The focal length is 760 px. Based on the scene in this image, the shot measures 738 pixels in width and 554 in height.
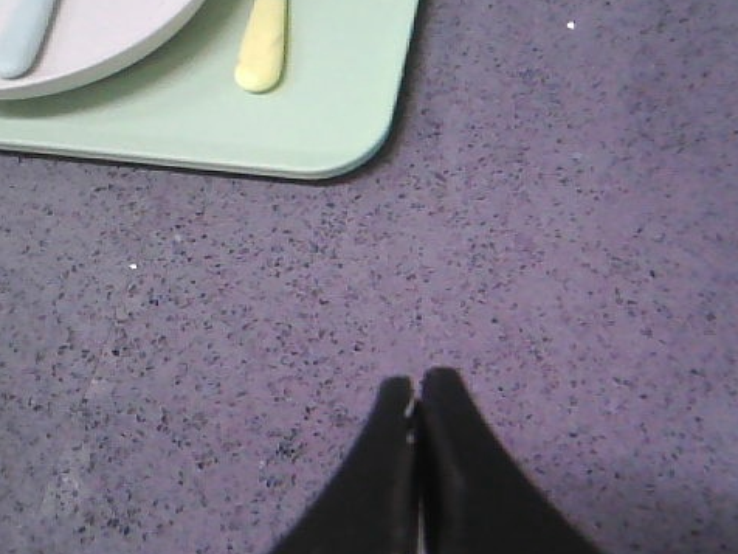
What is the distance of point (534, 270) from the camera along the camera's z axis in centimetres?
30.9

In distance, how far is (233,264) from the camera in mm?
326

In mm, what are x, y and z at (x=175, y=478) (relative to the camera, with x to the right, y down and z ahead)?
(-69, 72, 286)

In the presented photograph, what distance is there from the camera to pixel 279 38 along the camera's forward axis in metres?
0.378

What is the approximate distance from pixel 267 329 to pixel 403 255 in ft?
0.207

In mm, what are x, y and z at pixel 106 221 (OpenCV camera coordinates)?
(-115, -25, 343)

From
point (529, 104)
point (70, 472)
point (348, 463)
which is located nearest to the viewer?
point (348, 463)

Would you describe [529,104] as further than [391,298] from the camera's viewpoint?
Yes

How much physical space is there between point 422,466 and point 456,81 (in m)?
0.296

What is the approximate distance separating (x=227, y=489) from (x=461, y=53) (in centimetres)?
22.7

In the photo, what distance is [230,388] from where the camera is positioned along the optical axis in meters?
0.300

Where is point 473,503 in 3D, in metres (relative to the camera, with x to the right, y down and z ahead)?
(0.011, 0.023, 0.079)

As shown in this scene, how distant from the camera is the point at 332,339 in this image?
305 millimetres

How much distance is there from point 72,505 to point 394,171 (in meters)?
0.180

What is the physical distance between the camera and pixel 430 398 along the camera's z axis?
10.4 cm

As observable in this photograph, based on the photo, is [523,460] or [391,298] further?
[391,298]

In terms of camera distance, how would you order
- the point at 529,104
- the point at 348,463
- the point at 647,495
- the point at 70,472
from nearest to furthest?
1. the point at 348,463
2. the point at 647,495
3. the point at 70,472
4. the point at 529,104

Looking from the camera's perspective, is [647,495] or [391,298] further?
[391,298]

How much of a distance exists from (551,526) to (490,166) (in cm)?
27.4

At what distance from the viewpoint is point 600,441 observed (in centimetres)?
27.4

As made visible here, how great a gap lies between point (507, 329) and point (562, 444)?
4.8 centimetres

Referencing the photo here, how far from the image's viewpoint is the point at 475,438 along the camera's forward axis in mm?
93

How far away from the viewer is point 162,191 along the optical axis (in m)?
0.348
